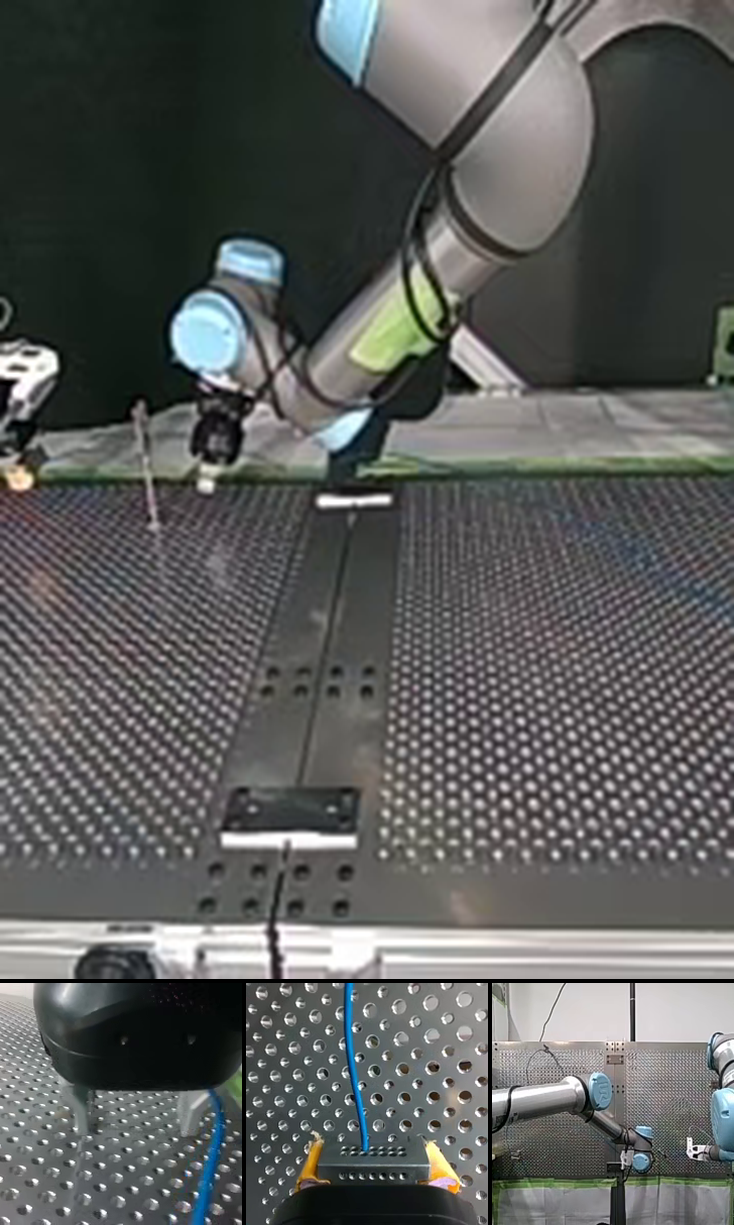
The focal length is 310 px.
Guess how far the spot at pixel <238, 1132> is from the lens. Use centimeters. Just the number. 27.3
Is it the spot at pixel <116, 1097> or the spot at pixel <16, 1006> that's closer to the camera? spot at pixel <116, 1097>
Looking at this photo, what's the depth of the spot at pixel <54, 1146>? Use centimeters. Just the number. 20.9
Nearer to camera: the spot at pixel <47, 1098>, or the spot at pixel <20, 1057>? spot at pixel <47, 1098>
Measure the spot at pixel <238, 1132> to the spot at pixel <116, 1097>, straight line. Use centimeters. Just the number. 11.4
